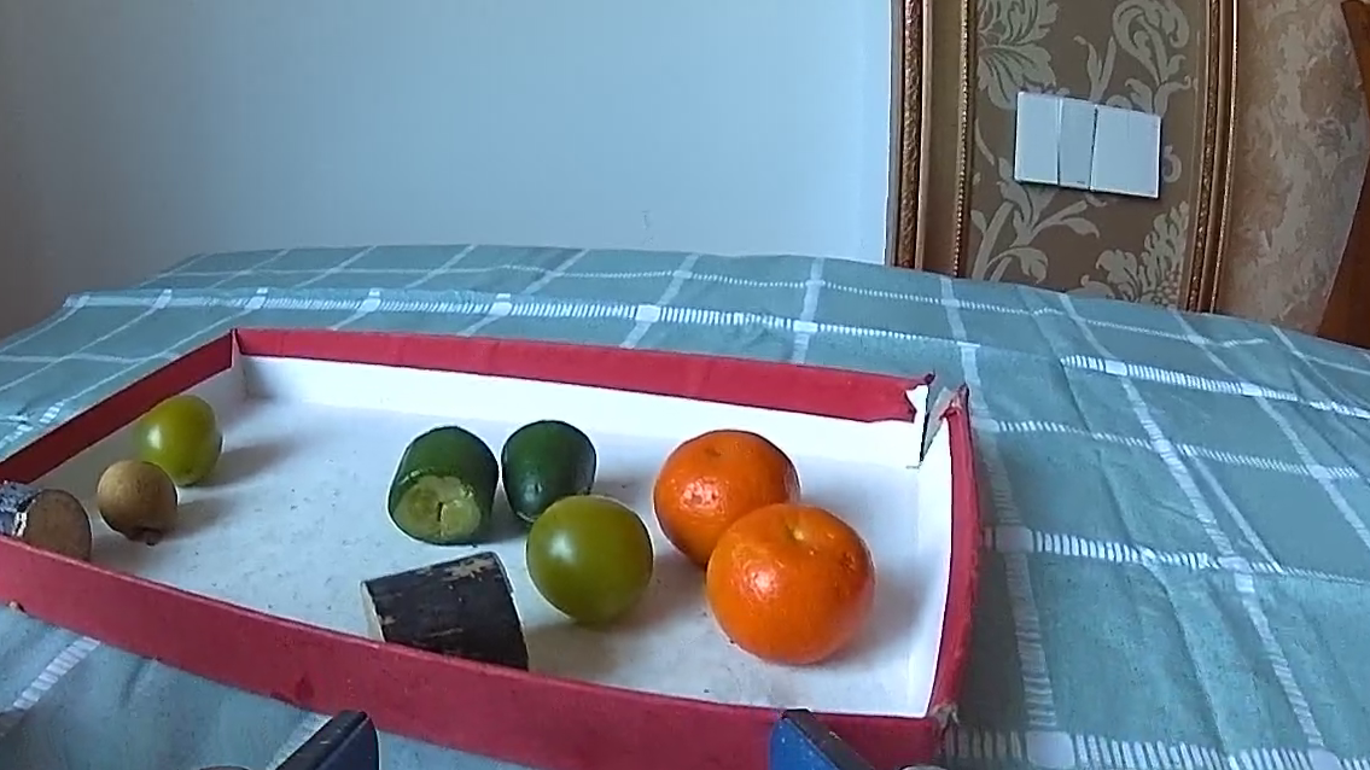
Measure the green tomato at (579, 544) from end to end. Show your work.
True span ≈ 3.5 cm
Opposite edges: (545, 510), (636, 601)
Span in the image = √((636 − 545)² + (601 − 510)²) = 129 px
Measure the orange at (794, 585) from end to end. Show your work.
True span ≈ 4.3 cm
Opposite edges: (721, 537), (858, 628)
Span in the image = √((858 − 721)² + (628 − 537)²) = 164 px
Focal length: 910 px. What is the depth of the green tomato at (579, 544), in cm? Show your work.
Depth = focal length × true span / span in the image = 910 × 3.5 / 129 = 24.7 cm
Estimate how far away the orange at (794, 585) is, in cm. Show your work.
Depth = focal length × true span / span in the image = 910 × 4.3 / 164 = 23.9 cm
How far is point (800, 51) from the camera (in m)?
0.80
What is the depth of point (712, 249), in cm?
90.2
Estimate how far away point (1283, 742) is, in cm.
18.5
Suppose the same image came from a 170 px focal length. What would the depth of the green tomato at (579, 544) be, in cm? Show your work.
Depth = focal length × true span / span in the image = 170 × 3.5 / 129 = 4.6 cm
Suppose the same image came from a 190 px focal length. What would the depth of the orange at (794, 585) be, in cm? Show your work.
Depth = focal length × true span / span in the image = 190 × 4.3 / 164 = 5.0 cm
